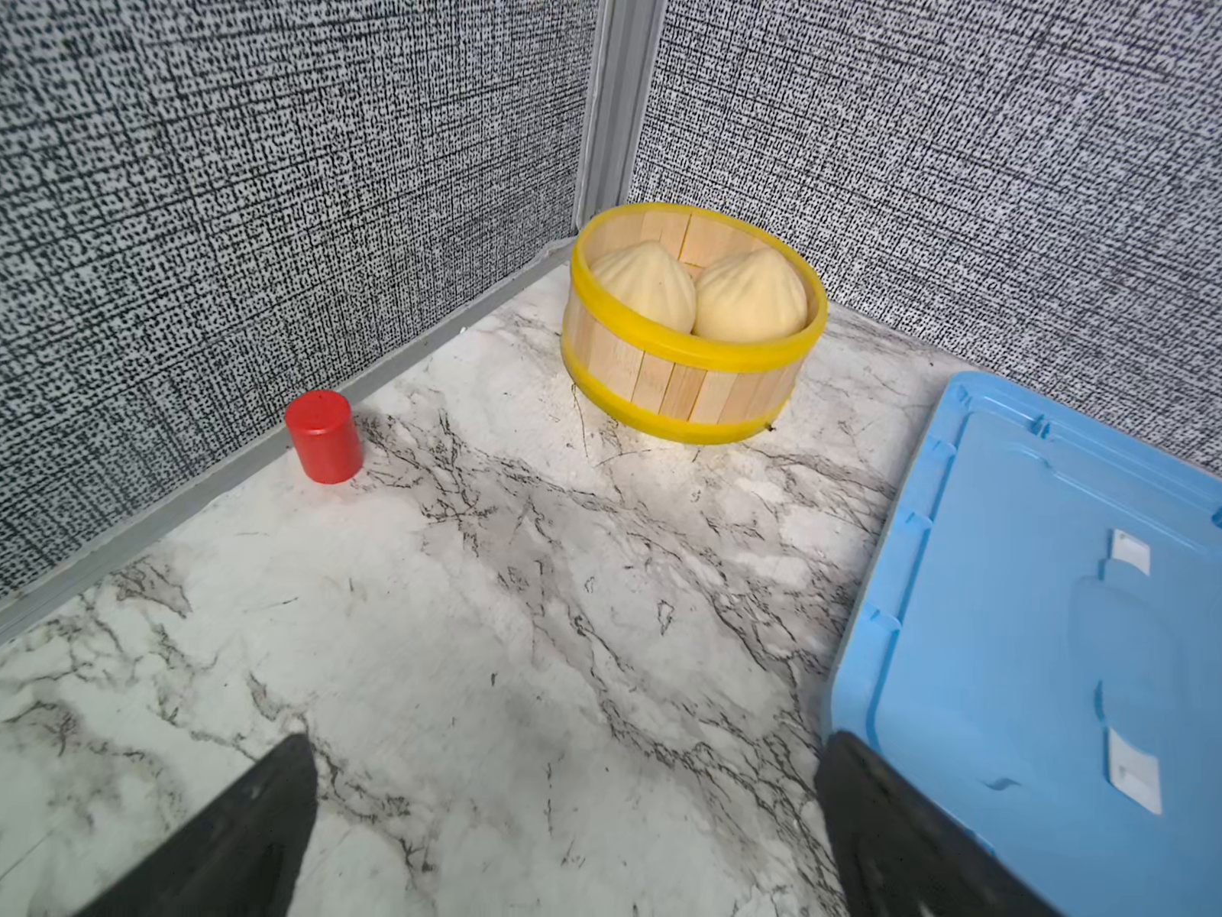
Is the arm more likely to bump nearby things while moving the red cup than while moving the yellow steamer basket at x=683, y=387?
no
If the frame were rotated by one half-turn, where would the red cup sit relative to the blue lid, left or right?
right
Scanning the photo from top to bottom, do you reach the blue lid before the red cup?
no
In Hebrew reading order, which of the red cup or the blue lid would be read first?
the blue lid
Is it false that the yellow steamer basket at x=683, y=387 is smaller than the red cup in real life?
yes
